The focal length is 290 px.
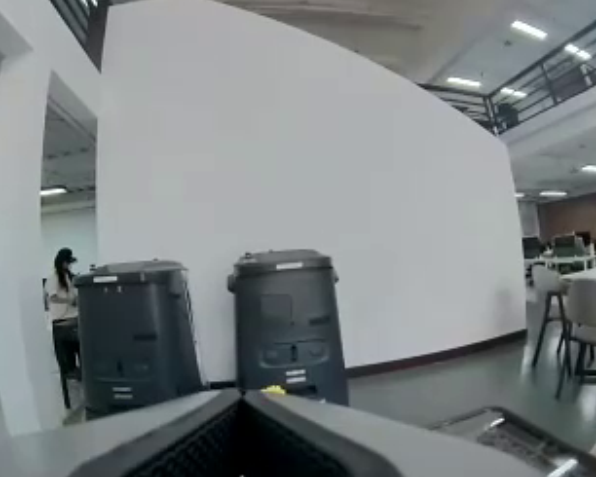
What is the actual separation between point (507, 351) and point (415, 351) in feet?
3.17

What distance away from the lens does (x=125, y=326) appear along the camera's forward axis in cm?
119.4

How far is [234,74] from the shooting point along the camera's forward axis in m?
2.19

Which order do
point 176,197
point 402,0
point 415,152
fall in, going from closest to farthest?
point 176,197
point 415,152
point 402,0

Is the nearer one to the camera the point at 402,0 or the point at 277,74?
the point at 277,74

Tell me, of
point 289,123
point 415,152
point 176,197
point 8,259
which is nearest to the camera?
point 8,259

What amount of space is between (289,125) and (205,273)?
1.33 meters

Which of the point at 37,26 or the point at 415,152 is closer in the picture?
the point at 37,26

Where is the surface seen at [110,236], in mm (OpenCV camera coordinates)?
(-1397, -17, 1911)

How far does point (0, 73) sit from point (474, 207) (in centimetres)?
370.6

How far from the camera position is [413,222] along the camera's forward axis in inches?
97.01

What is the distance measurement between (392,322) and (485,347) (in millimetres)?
1101

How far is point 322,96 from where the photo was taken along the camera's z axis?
7.720 feet

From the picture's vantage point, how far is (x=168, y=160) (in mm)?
2042

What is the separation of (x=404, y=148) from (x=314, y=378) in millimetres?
2011

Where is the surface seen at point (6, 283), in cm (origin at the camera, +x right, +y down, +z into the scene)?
(-134.7, 21.2, 96.0)

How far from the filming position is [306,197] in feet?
7.43

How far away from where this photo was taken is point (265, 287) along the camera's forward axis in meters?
1.42

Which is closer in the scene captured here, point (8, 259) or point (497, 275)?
point (8, 259)

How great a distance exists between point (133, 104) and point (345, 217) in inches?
76.31

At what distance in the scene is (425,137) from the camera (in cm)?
255.7

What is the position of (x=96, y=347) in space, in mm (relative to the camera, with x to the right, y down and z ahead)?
(-957, 537, 1157)

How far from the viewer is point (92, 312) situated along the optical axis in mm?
1167
